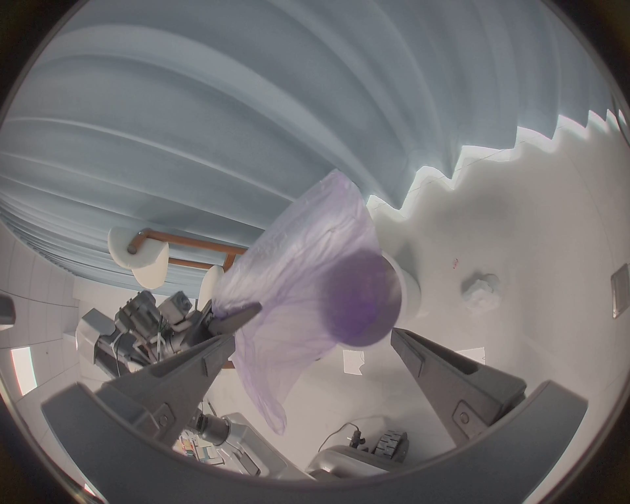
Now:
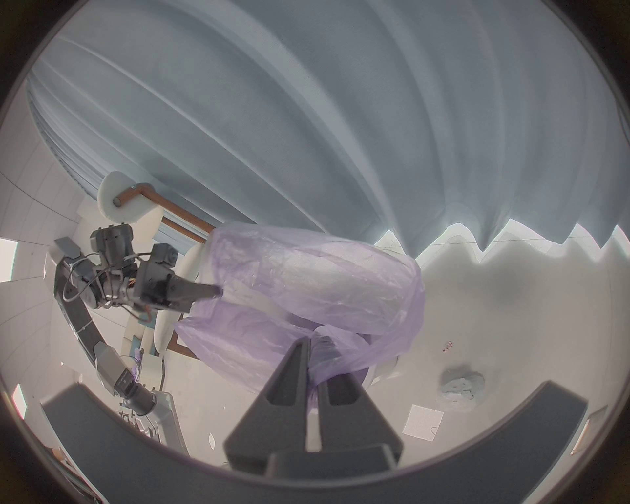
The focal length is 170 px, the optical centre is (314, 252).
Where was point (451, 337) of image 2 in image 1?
[455, 255]
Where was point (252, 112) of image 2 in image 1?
[236, 133]
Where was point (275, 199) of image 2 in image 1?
[270, 201]
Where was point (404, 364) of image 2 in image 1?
[428, 293]
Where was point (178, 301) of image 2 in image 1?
moved
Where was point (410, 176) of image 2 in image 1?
[373, 142]
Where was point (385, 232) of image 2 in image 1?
[368, 197]
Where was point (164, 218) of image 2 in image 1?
[170, 258]
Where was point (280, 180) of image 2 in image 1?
[273, 182]
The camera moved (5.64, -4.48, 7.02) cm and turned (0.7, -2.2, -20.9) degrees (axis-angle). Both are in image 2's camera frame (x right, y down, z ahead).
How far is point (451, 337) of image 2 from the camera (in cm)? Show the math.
Same point in image 1: (455, 255)
Lens distortion: too large to triangulate
Depth ≈ 31.0 cm
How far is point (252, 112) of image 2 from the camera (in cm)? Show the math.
Same point in image 1: (236, 133)
Lens distortion: too large to triangulate
Depth ≈ 24.7 cm
